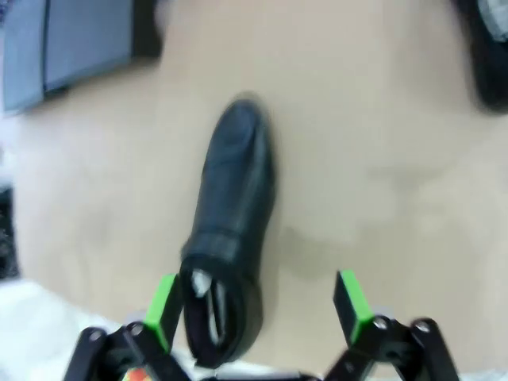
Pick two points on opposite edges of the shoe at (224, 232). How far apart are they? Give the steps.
Physical size ≈ 6.9 cm
Edges: (192, 229), (264, 236)
Size in the image = sqrt((264 - 192)^2 + (236 - 229)^2) = 72 px
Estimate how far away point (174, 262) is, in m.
0.362
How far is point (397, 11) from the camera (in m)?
0.251
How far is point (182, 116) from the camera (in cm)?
34.8
